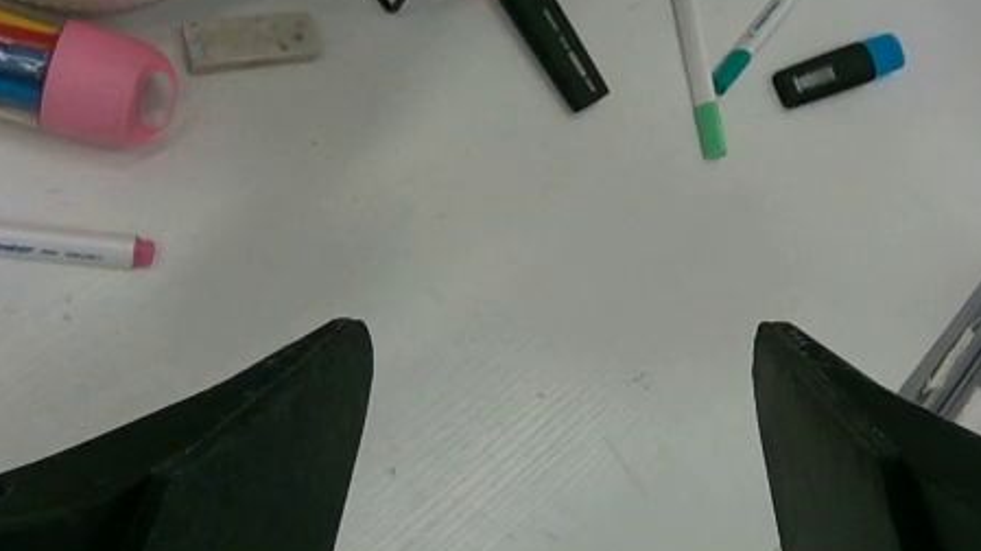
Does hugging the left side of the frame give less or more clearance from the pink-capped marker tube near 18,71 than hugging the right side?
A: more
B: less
B
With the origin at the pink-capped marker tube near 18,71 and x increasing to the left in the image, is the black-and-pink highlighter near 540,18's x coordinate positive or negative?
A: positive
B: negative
B
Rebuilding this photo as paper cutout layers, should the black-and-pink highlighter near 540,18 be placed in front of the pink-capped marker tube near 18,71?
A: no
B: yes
A
